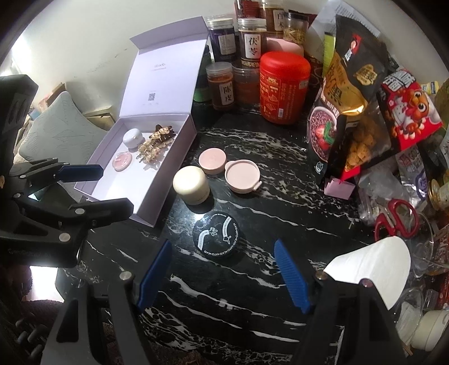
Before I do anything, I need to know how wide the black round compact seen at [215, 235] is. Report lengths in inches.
From the image, the width of the black round compact seen at [215, 235] is estimated at 2.6 inches.
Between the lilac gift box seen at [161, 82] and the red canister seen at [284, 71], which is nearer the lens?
In this photo, of the red canister seen at [284, 71] and the lilac gift box seen at [161, 82], the one closer to the camera is the red canister.
